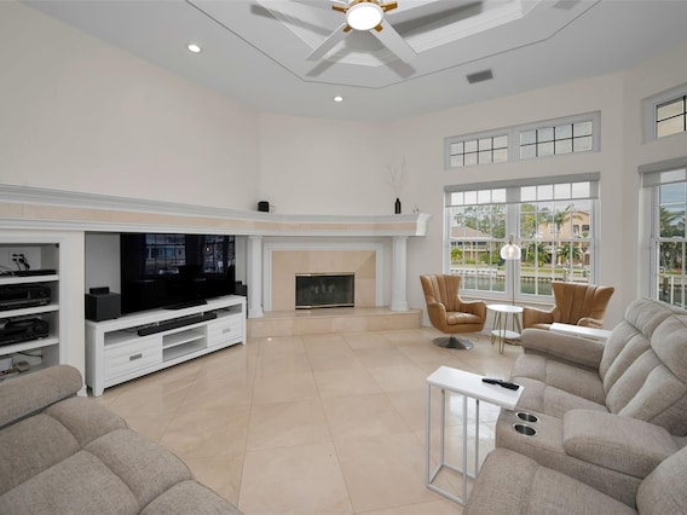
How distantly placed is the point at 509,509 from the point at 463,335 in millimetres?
3877

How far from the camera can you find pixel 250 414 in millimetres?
2524

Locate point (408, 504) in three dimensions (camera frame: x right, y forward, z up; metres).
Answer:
(0.33, 1.67, -1.27)

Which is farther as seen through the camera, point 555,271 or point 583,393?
point 555,271

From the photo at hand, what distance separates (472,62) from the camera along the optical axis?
3.69m

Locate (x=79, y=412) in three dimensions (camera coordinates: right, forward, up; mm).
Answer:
(-1341, 1583, -785)

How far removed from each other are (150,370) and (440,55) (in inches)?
176

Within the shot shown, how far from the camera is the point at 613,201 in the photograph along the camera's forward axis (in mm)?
4111

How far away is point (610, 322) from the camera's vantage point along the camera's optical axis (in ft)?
13.6

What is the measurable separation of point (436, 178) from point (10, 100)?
4.95 meters

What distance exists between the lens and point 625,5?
287 cm

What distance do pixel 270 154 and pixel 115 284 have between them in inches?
112

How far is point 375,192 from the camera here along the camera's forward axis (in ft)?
17.9

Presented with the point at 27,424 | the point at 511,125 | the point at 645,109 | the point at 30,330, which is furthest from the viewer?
the point at 511,125

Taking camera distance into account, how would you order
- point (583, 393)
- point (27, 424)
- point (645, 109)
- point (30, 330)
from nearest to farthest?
point (27, 424) < point (583, 393) < point (30, 330) < point (645, 109)

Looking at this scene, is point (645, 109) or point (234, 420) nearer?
point (234, 420)

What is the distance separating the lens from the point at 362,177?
17.8ft

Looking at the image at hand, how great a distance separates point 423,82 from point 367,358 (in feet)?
11.5

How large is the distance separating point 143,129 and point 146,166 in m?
0.39

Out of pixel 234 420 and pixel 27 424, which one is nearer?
pixel 27 424

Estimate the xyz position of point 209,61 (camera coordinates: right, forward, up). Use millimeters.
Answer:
(-1510, 3563, 2209)

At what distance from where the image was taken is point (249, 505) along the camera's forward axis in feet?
5.38

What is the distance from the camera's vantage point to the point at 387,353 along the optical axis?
397 cm
